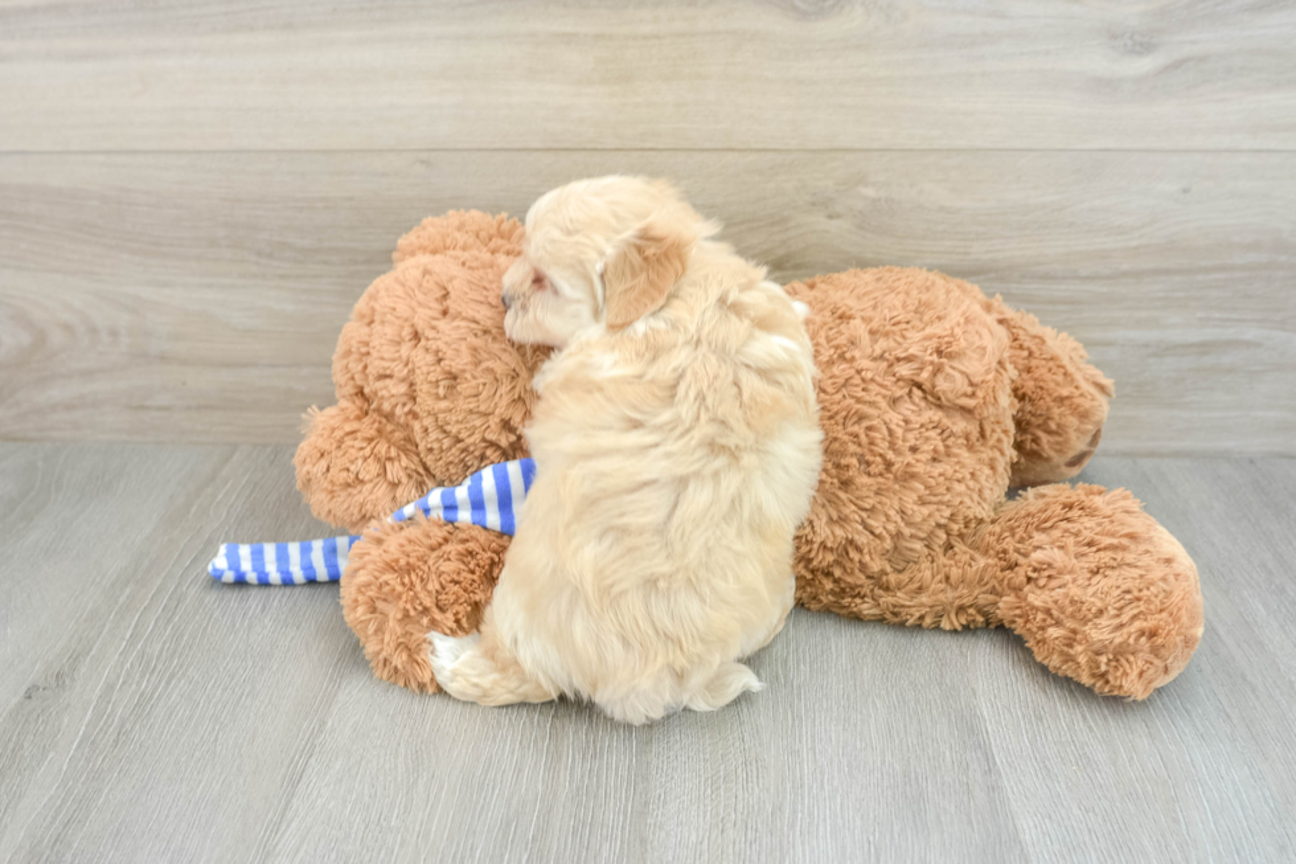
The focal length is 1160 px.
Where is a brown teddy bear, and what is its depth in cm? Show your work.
Location: (870, 510)
Edge pixels: (315, 410), (1188, 556)
Size in the image = sqrt((1188 - 315)^2 + (556 - 410)^2) = 885 px
Real size ≈ 41.0 cm
Depth = focal length * real size / size in the image = 1160 * 41.0 / 885 = 53.7 cm
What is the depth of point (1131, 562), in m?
0.51
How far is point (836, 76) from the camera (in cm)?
59.4
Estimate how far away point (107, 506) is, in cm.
67.3
